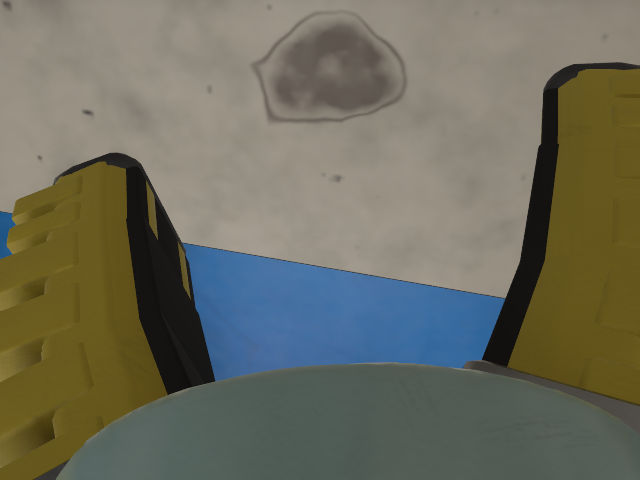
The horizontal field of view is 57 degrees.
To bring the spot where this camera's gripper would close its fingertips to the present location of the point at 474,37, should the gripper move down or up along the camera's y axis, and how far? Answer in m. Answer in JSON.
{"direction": "up", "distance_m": 0.116}

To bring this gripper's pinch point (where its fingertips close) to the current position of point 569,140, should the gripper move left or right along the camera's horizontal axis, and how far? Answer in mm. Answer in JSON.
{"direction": "right", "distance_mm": 33}

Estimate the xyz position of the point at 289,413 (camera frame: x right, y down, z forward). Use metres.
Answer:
(-0.002, 0.013, 0.044)

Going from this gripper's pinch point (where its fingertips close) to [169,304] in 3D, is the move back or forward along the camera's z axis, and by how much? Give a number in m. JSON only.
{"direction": "back", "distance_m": 0.024}

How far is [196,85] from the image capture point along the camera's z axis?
15.89 inches

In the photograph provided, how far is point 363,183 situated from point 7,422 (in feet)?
1.201

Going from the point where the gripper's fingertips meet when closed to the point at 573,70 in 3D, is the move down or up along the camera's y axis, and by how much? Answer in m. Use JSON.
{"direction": "up", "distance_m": 0.021}

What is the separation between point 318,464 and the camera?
1.60 inches

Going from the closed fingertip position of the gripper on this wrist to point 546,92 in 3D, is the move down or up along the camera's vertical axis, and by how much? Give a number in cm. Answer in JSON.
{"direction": "up", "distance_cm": 1.8}

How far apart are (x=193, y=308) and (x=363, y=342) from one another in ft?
5.119

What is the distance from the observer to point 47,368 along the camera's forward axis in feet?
0.253

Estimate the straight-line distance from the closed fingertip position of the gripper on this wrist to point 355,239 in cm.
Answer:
33.6

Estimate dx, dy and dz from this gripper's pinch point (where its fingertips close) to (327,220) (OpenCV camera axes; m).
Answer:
(0.001, -0.007, 0.329)

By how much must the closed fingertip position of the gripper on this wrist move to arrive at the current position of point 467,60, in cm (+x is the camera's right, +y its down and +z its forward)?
(8.7, -10.4, 25.1)

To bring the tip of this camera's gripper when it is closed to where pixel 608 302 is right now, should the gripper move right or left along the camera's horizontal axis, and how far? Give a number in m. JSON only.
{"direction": "right", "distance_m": 0.027}

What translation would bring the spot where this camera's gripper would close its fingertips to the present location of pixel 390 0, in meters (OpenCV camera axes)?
(0.038, -0.137, 0.238)

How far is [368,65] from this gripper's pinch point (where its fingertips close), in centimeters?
28.2

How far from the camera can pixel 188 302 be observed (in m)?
0.115

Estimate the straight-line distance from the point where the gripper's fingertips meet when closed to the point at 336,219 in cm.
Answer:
32.8

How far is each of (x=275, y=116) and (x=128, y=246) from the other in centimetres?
32.1
